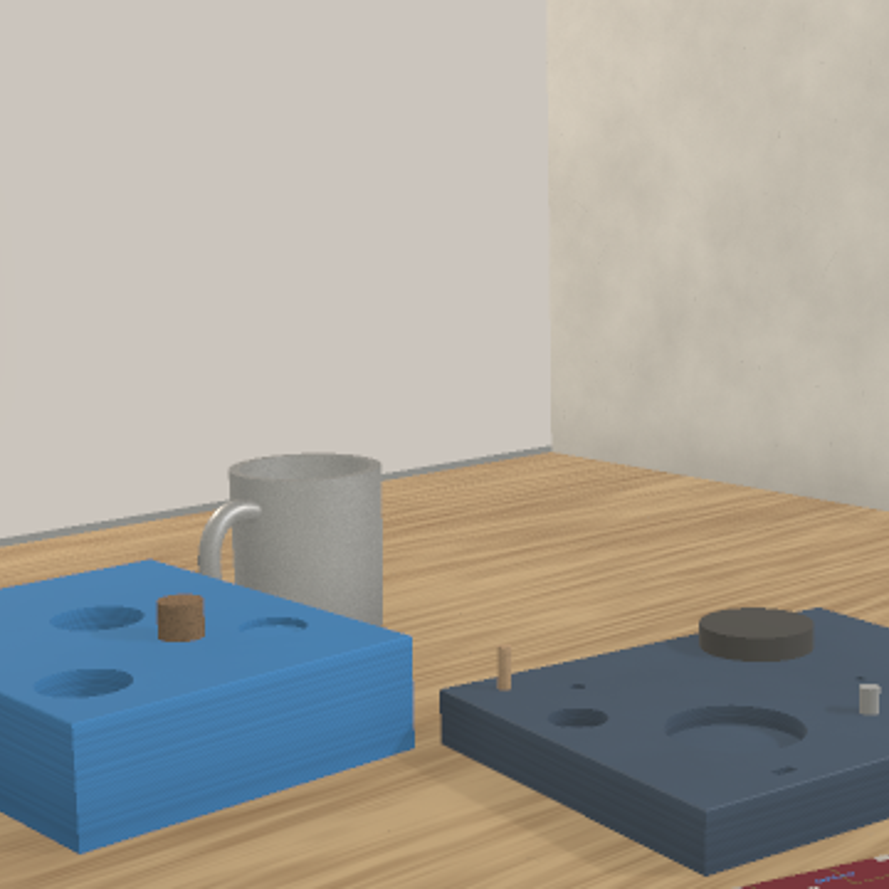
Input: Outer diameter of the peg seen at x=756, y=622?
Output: about 1.8 in
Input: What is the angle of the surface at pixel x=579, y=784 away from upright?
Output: about 0°
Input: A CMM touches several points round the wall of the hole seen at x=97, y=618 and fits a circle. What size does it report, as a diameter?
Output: about 1.4 in
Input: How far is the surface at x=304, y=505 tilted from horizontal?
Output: about 90°
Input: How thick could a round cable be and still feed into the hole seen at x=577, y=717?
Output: about 0.9 in
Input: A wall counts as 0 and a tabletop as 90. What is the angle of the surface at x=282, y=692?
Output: about 0°
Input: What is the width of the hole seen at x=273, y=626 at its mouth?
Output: about 1.1 in
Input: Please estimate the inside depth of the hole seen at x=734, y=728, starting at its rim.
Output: about 0.3 in
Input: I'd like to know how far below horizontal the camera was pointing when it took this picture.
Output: about 10°
